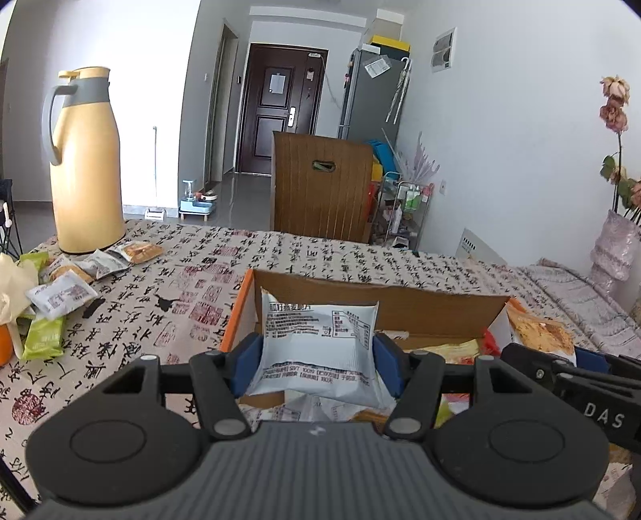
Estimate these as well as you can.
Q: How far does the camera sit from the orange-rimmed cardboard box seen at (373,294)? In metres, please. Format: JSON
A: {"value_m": 0.32}
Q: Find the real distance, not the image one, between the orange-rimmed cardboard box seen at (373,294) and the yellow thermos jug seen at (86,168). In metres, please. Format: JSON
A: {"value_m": 0.45}
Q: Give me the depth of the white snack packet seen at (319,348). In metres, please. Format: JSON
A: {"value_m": 0.14}
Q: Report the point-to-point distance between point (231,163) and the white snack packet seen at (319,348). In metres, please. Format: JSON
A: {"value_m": 4.48}
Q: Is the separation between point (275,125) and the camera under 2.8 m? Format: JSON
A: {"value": false}
